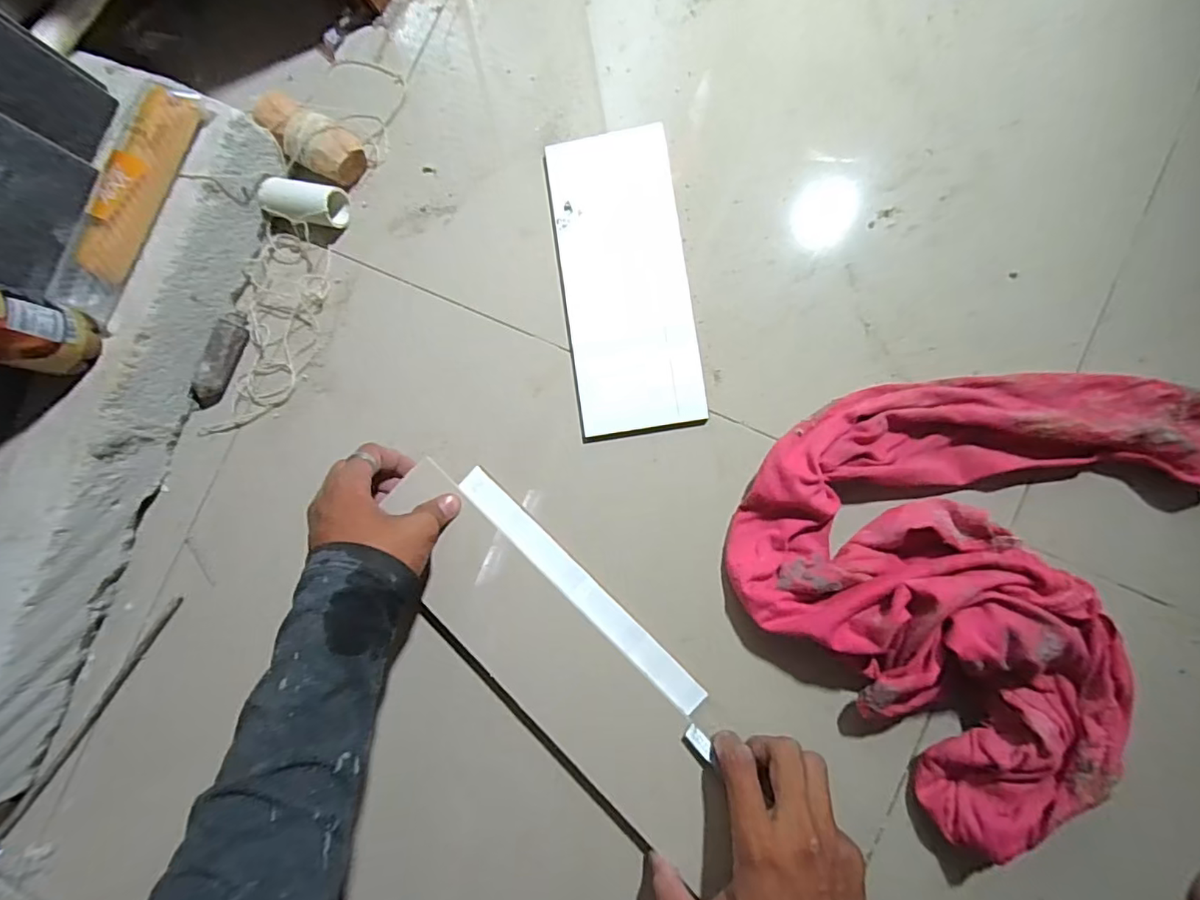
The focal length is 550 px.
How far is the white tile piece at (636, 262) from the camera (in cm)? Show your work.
Opposite edges: (600, 133), (646, 431)
Actual span ≈ 24.2 cm
Apparent span = √((646 − 600)² + (431 − 133)²) = 302 px
Distance from the camera = focal length × actual span / apparent span = 550 × 24.2 / 302 = 44.1 cm
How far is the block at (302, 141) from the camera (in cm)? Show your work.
Opposite edges: (253, 108), (366, 170)
Actual span ≈ 11.1 cm
Apparent span = √((366 − 253)² + (170 − 108)²) = 129 px
Distance from the camera = focal length × actual span / apparent span = 550 × 11.1 / 129 = 47.3 cm
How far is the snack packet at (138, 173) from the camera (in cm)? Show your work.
Opposite edges: (176, 93), (89, 274)
Actual span ≈ 15.2 cm
Apparent span = √((176 − 89)² + (274 − 93)²) = 201 px
Distance from the camera = focal length × actual span / apparent span = 550 × 15.2 / 201 = 41.6 cm
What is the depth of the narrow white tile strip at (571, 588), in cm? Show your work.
Opposite edges: (466, 474), (698, 706)
Actual span ≈ 25.6 cm
Apparent span = √((698 − 466)² + (706 − 474)²) = 328 px
Distance from the camera = focal length × actual span / apparent span = 550 × 25.6 / 328 = 42.9 cm
